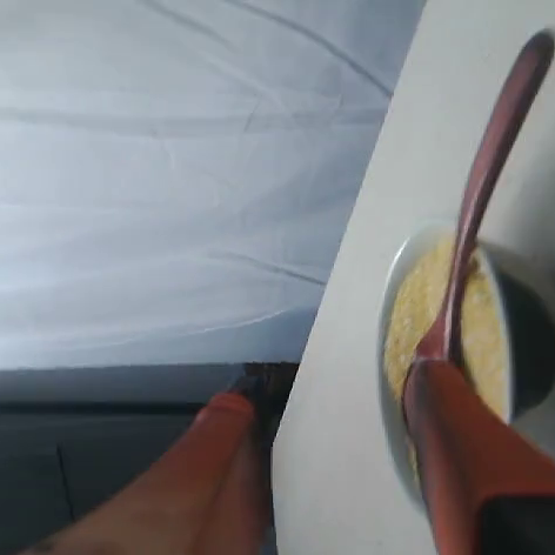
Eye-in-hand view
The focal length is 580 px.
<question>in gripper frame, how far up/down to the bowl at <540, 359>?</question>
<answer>down 3.2 cm</answer>
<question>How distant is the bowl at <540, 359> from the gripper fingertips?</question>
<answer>11.1 cm</answer>
